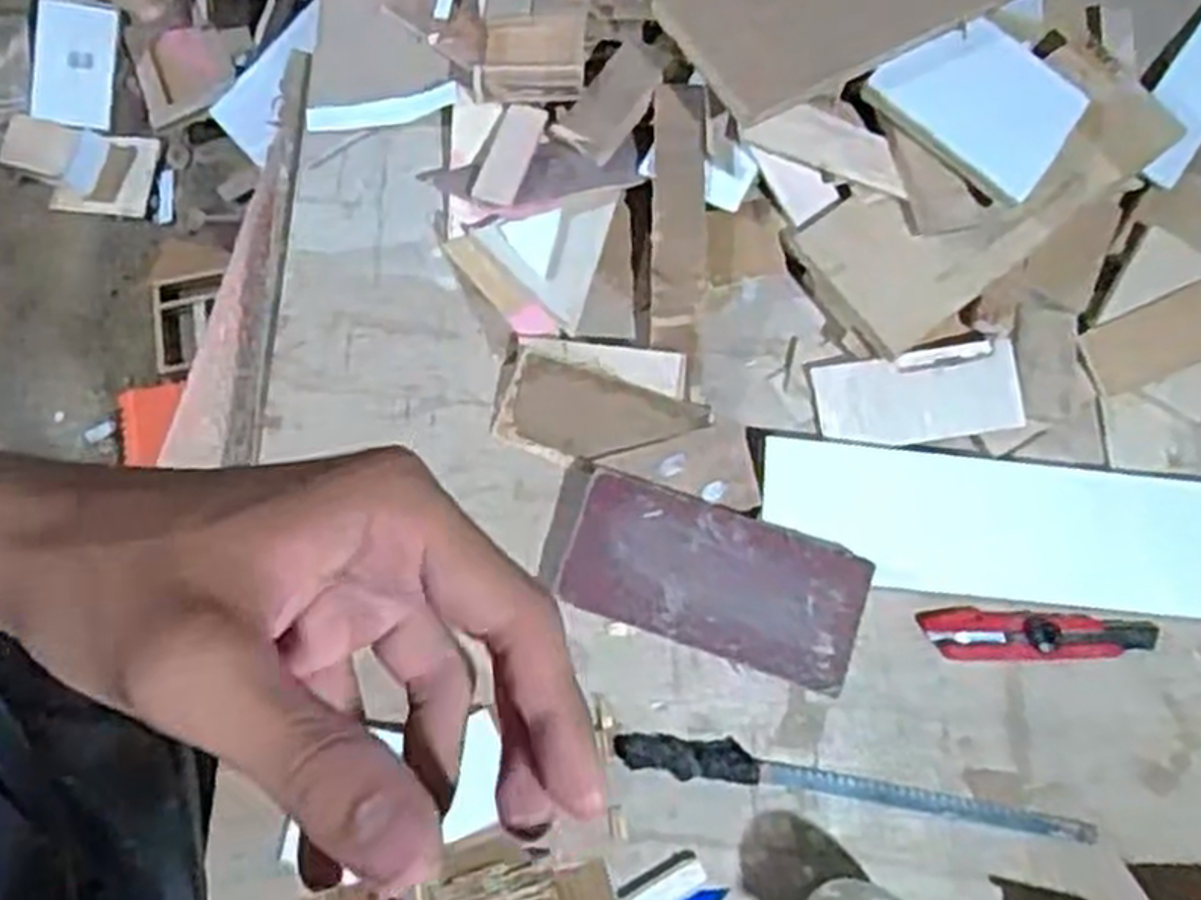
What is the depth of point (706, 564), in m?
0.702
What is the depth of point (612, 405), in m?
0.746
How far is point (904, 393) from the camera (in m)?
0.776
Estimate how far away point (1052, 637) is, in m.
0.734
